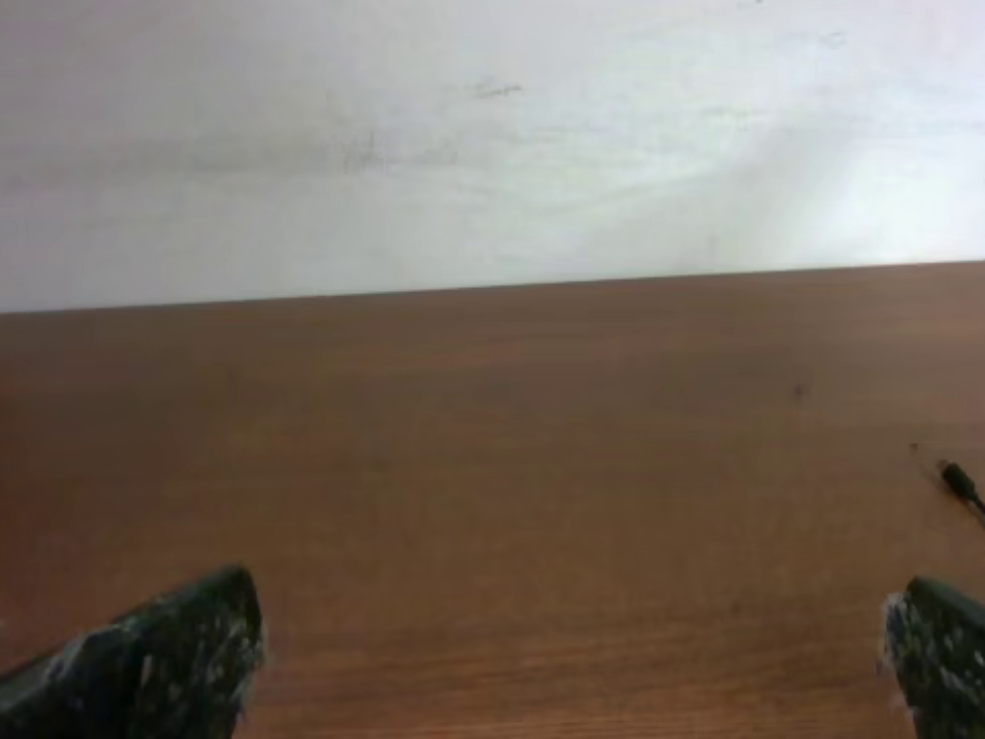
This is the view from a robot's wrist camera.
lateral correction for the small plug @ x=955, y=479	right
gripper advance to level with the small plug @ x=955, y=479 (centimetres)	22
